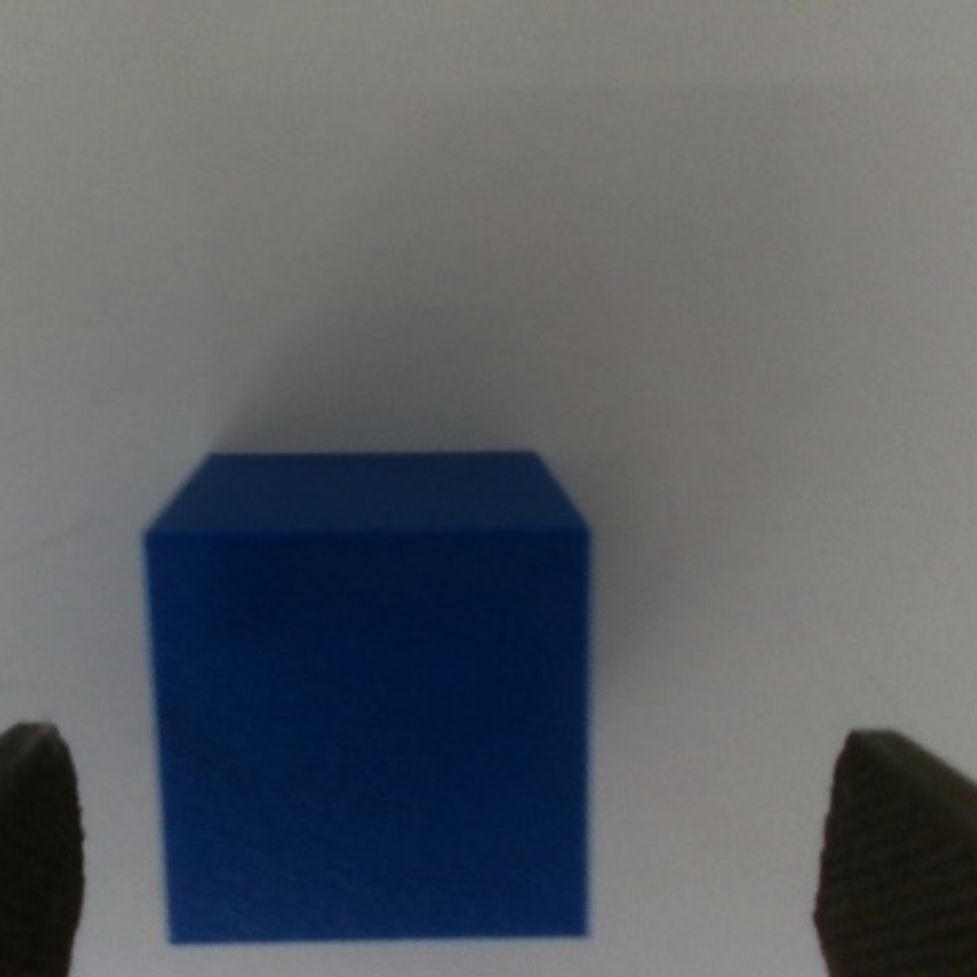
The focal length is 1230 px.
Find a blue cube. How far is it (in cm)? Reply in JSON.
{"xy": [367, 579], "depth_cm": 13.7}
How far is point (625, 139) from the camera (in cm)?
17.7
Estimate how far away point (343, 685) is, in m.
0.140
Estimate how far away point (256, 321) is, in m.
0.179
